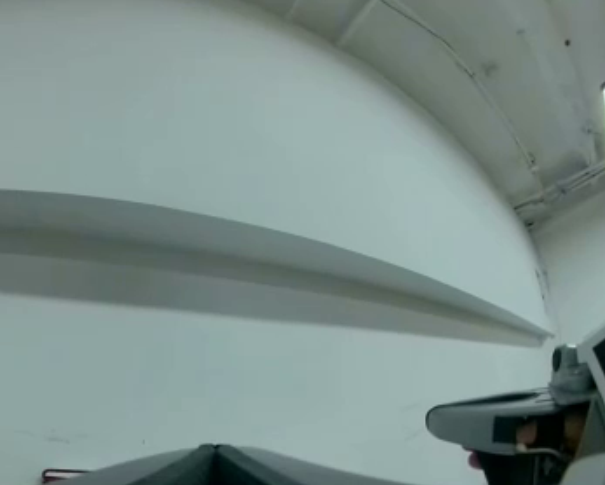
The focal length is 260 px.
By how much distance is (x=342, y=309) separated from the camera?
31.62 inches

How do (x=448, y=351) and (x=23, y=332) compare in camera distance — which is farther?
(x=448, y=351)

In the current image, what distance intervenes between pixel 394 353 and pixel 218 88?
38.59 inches

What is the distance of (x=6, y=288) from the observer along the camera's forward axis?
11.80 inches

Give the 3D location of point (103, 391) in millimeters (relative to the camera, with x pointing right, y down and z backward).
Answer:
(-359, 271, -338)

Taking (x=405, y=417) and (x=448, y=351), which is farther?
(x=448, y=351)

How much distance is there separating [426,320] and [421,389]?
0.285 m

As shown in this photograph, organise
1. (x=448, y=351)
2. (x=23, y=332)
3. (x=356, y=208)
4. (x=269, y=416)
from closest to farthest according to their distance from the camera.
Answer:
(x=23, y=332)
(x=269, y=416)
(x=356, y=208)
(x=448, y=351)

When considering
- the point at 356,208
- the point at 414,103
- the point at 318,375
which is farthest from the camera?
the point at 414,103

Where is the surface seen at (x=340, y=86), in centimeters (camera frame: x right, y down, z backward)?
(20.7, -71.8, -125.2)

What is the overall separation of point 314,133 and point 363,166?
196 mm

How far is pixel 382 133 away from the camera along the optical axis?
122.7cm

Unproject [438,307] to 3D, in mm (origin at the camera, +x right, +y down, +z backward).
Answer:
(616, 259, -1183)

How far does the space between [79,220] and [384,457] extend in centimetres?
103.8

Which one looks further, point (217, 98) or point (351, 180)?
point (351, 180)

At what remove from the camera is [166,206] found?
437 millimetres

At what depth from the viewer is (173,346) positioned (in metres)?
0.465

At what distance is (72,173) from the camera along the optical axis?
0.358 meters

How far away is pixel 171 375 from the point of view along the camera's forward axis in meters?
0.434

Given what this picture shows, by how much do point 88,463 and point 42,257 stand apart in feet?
1.455

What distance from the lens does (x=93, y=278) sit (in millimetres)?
425

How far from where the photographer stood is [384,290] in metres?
0.971

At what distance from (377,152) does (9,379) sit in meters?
1.297
